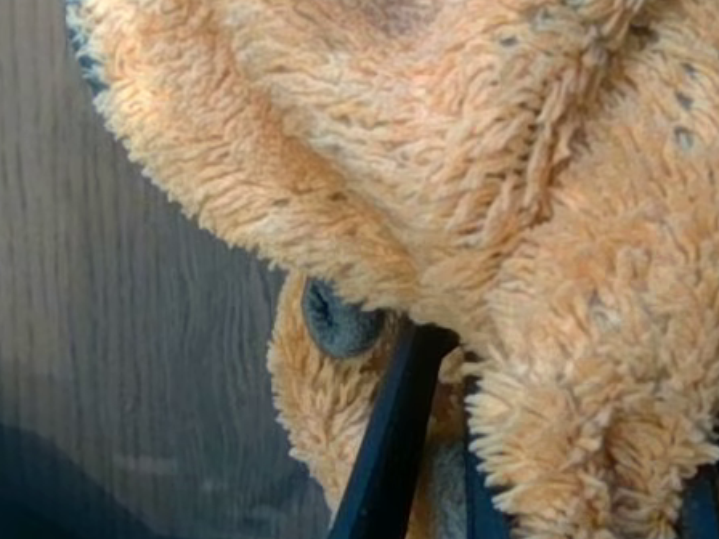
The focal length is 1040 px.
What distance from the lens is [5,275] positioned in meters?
0.511

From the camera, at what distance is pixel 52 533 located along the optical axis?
51.2 centimetres

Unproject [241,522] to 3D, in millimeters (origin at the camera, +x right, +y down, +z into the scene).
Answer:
(-63, 136, 560)

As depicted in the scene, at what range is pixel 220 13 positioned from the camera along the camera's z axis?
0.094 metres

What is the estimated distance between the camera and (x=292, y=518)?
0.552 m

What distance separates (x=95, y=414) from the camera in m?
0.542

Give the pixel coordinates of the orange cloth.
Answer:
(575, 100)

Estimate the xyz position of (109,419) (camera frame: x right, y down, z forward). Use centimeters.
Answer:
(-12.7, 7.7, 54.2)

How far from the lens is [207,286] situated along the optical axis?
494 mm

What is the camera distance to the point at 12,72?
462mm

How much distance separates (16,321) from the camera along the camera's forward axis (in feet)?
1.717
